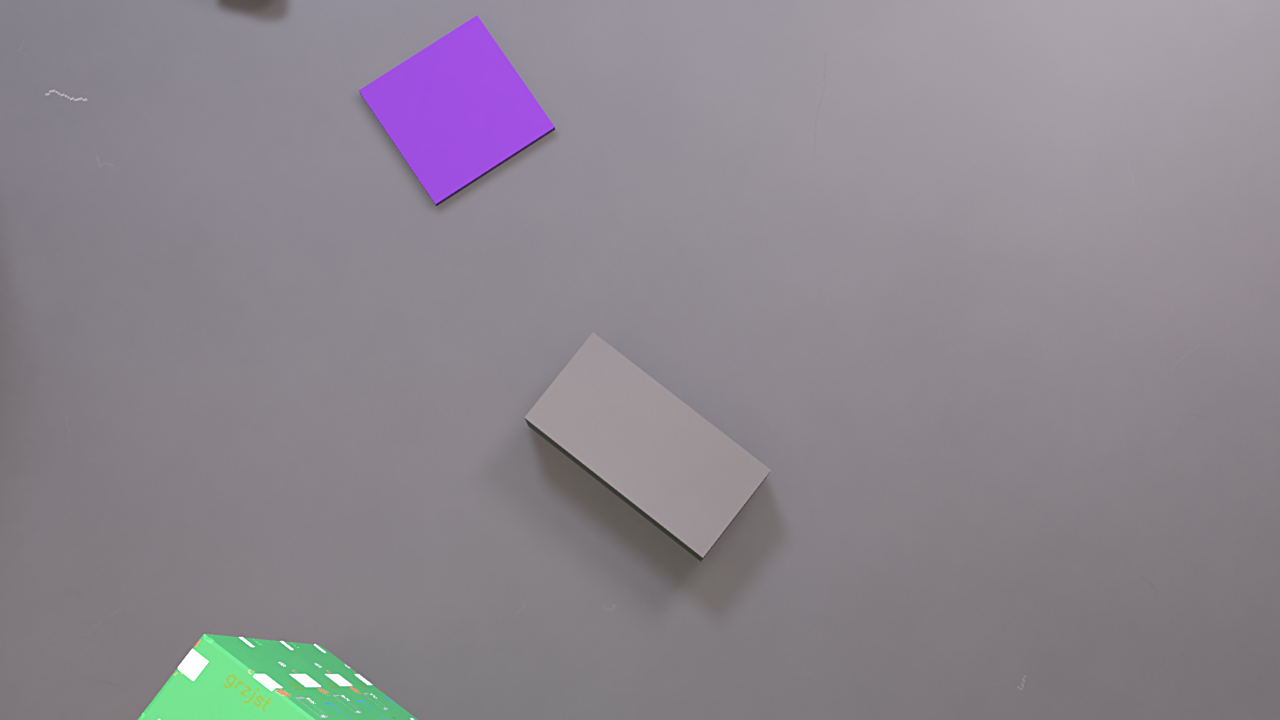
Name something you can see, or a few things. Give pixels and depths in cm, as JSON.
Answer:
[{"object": "block", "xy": [647, 446], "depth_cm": 56.5}]

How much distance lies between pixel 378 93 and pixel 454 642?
0.612 feet

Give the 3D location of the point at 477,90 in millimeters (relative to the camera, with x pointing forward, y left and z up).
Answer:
(604, 55, 92)

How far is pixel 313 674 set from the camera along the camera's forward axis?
19.35 inches

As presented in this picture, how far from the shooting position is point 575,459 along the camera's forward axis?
1.874ft

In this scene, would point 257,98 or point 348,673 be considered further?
point 257,98

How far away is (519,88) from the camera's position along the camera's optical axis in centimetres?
60.4

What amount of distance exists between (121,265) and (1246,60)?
0.39 m

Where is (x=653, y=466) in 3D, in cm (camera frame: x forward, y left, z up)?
(56.4, -0.4, -3.4)

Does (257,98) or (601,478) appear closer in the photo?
(601,478)

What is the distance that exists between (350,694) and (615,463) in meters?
0.11

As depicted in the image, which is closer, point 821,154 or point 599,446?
point 599,446

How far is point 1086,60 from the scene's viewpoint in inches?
23.98

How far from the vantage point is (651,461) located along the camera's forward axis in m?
0.56

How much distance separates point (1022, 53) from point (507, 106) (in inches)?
6.98

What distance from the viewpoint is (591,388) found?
56.9cm

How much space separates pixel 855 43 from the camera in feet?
2.00

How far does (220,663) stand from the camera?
1.372ft
